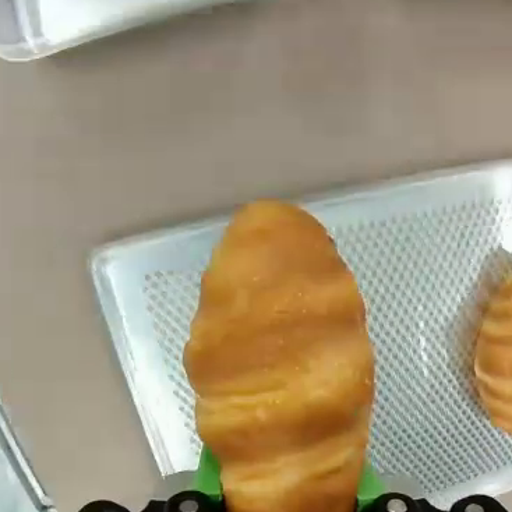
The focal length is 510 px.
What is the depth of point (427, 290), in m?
0.37
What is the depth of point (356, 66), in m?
0.32
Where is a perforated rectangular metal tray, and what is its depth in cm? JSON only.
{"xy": [419, 237], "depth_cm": 35.9}
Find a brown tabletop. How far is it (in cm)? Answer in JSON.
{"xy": [251, 98], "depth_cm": 31.5}
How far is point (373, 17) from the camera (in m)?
0.31
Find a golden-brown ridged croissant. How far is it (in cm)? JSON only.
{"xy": [279, 363], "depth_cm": 10.4}
